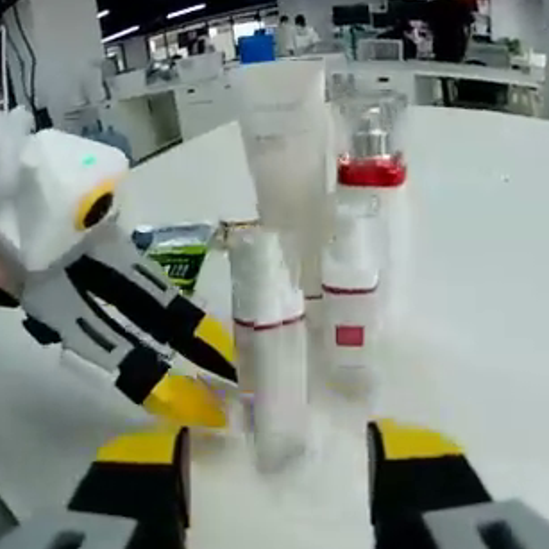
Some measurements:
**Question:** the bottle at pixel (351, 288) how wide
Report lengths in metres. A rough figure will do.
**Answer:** 0.03 m

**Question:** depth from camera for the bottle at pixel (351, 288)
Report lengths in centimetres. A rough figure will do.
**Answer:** It's roughly 18 cm from the lens.

